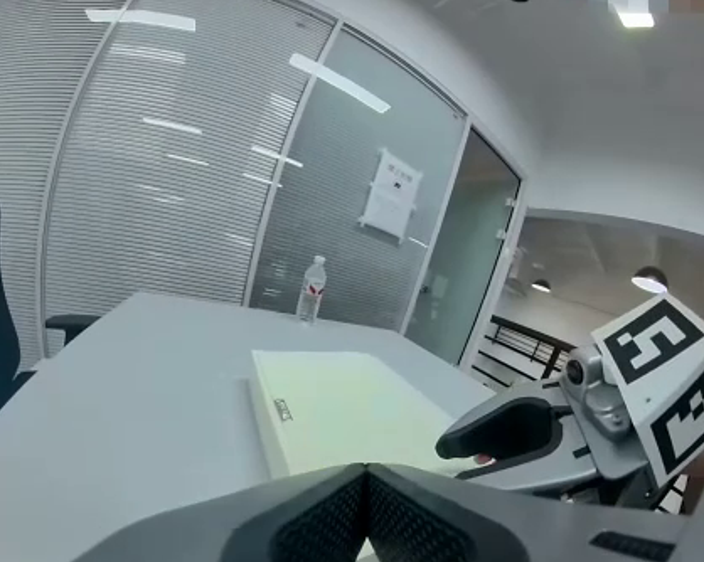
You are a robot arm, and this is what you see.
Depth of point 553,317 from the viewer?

129.9 inches

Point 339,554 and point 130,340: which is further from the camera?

point 130,340

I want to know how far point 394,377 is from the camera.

15.7 inches

